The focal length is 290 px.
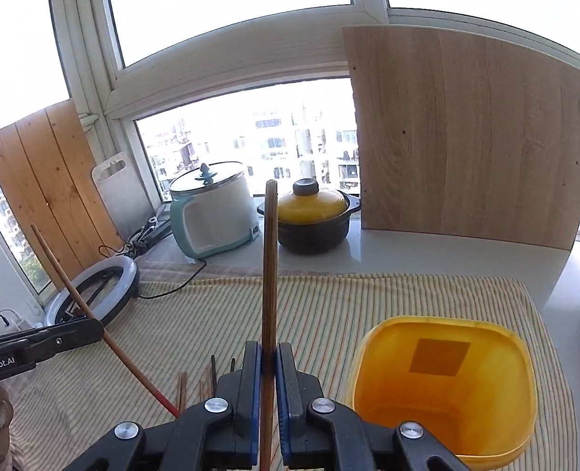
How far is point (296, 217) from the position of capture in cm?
50.7

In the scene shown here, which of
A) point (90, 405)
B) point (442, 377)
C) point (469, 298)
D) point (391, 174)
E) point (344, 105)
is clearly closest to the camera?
point (442, 377)

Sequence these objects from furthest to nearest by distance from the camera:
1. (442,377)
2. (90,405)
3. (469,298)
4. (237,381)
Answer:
(469,298) > (90,405) > (442,377) > (237,381)

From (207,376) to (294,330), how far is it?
0.136m

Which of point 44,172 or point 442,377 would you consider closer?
point 442,377

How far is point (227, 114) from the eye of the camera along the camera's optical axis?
2.156ft

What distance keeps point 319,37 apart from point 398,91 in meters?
0.177

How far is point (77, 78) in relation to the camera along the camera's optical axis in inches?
21.38

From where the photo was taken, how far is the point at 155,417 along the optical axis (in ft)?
0.915

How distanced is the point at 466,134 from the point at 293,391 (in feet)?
1.780

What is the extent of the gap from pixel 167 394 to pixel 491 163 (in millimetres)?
665

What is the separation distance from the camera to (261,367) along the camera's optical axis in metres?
0.098

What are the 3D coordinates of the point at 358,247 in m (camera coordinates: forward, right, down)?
(0.543, 0.132, 0.022)

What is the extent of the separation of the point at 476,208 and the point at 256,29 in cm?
55.9

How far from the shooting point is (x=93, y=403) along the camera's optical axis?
0.290 m

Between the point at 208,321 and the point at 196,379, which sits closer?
the point at 196,379

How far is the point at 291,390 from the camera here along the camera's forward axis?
82 mm

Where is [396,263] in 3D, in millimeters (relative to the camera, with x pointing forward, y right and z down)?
(488, 189, 45)

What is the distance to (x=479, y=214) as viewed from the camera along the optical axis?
500 mm

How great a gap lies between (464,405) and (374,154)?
1.441ft

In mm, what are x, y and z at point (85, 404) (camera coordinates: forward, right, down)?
(286, -295, 239)

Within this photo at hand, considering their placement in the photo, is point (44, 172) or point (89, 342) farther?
point (44, 172)

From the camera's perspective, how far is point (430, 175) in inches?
19.75
